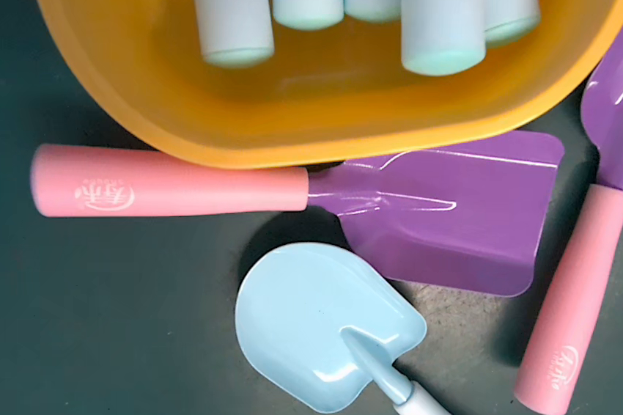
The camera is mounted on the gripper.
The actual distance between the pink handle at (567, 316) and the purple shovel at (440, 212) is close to 0.078 m.
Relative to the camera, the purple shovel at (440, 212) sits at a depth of 0.218 m.
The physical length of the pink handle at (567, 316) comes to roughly 0.105 m.
